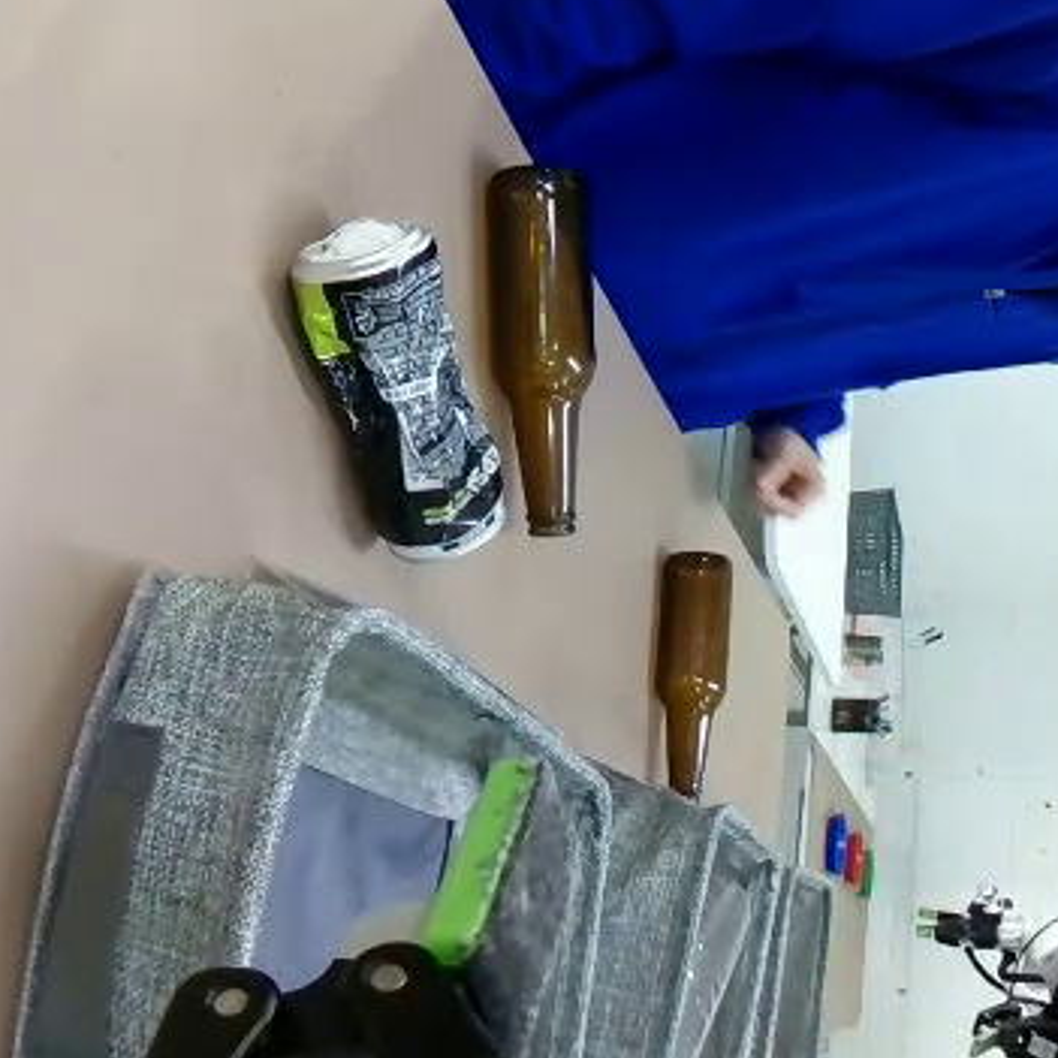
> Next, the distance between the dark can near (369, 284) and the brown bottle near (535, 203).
17.9 cm
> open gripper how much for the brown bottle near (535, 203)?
5.0 cm
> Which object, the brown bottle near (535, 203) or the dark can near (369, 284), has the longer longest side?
the brown bottle
